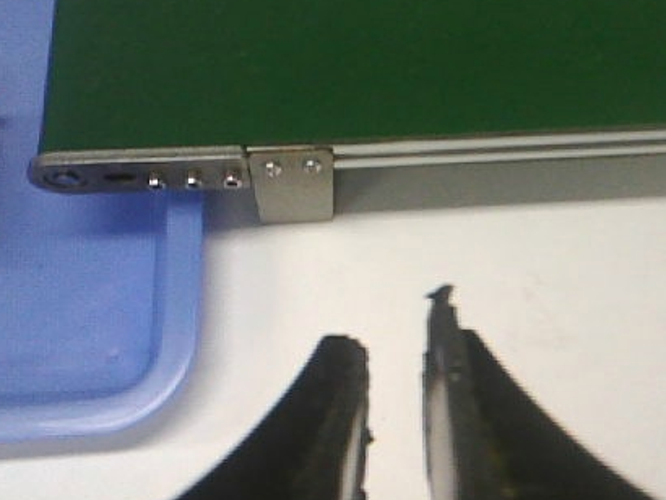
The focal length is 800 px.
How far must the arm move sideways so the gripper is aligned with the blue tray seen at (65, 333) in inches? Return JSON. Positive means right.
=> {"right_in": -5.3}
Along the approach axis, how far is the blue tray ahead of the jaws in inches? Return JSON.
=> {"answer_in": 8.0}
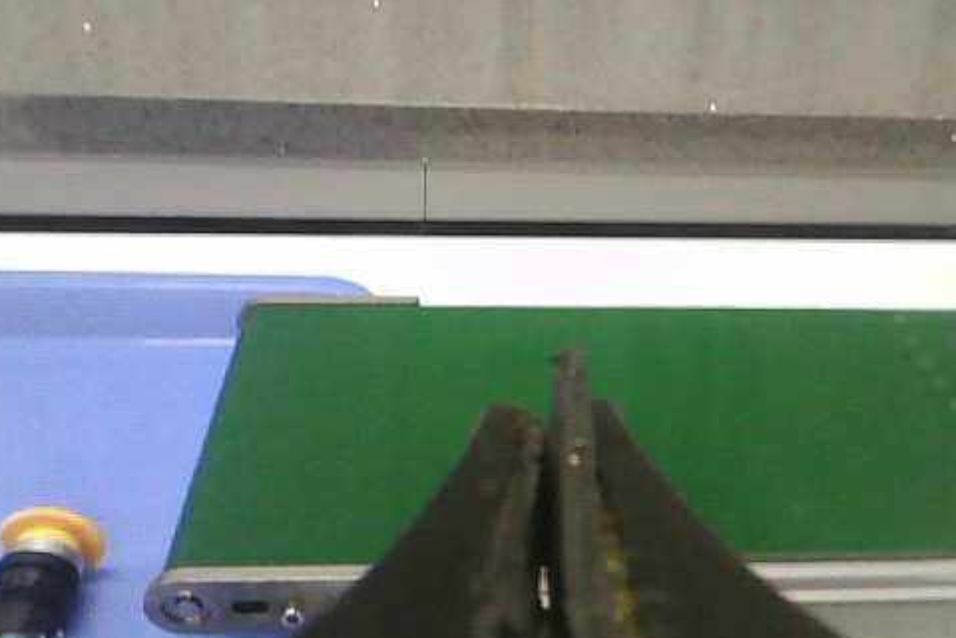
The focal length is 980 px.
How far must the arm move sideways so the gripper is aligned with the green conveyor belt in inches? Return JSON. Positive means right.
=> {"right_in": 4.5}
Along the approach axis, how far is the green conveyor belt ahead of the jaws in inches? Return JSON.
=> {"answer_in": 9.6}
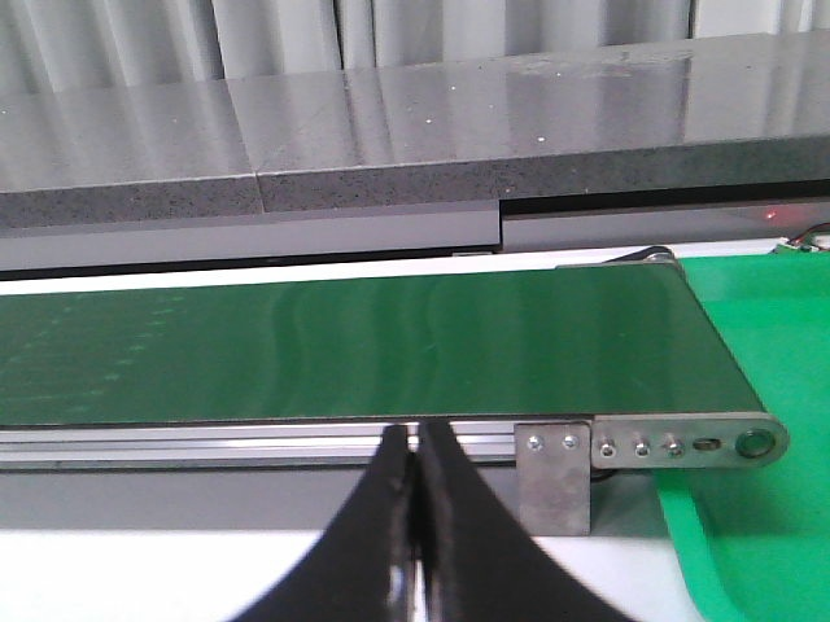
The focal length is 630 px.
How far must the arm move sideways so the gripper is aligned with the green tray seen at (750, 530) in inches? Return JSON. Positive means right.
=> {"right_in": 6.2}
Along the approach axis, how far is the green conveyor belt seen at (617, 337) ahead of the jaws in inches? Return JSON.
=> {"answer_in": 8.4}
